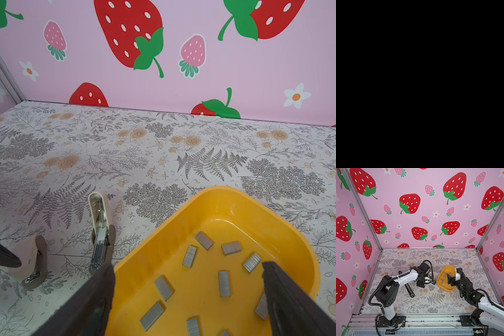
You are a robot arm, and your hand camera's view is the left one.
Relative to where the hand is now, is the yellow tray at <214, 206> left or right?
right
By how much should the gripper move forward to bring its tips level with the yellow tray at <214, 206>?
17.8 centimetres
